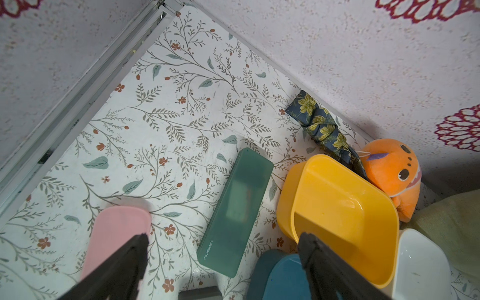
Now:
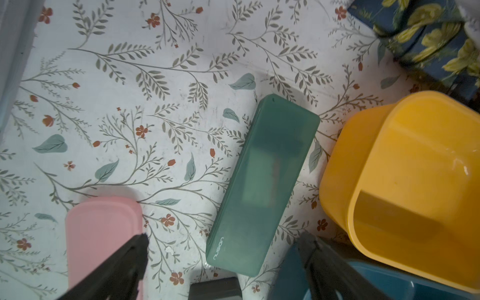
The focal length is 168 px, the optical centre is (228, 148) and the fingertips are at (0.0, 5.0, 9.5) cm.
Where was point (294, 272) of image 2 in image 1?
[261, 282]
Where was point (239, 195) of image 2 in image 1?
[224, 211]
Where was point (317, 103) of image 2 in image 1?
[272, 157]
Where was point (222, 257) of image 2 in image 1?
[210, 259]
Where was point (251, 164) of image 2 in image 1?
[233, 190]
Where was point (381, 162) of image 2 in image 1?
[311, 198]
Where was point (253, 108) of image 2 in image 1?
[235, 155]
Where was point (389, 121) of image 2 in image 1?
[306, 167]
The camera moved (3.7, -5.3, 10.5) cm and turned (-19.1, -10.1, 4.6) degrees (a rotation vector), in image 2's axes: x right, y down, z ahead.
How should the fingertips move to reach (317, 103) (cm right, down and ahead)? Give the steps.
In image 1: (272, 157)
Lens distortion: small, but non-square pixels can throw off triangulation
Depth ≈ 21.0 cm
Right of the camera ≈ 11.1 cm
Down from the camera ≈ -5.3 cm
Offset = (right, down, depth) − fingertips = (11.1, -5.3, 21.0) − (0.0, 5.0, 9.5) = (11.1, -10.3, 11.5) cm
Would closing now pinch that exact spot? no
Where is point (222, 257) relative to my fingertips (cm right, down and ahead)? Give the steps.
In image 1: (210, 259)
Lens distortion: small
With the camera's turn undone = (210, 259) rotated by (19.1, 10.1, -4.6) degrees = (246, 191)
Shift in y = 191 − 257 = -66 px
Pixels from centre = 191 − 148 = 43 px
Depth = (focal length × move down − pixels from centre × move ahead) / shift = (168 × (-5.3) − 43 × 10.5) / (-66) = (-890.4 − 451.5) / (-66) = -1341.9 / (-66) = 20.3 cm
Right of the camera ≈ -0.7 cm
Down from the camera ≈ 12.4 cm
Offset = (right, down, depth) − fingertips = (-0.7, 12.4, 20.3) − (0.0, 5.0, 9.5) = (-0.7, 7.4, 10.8) cm
Would closing now pinch that exact spot? no
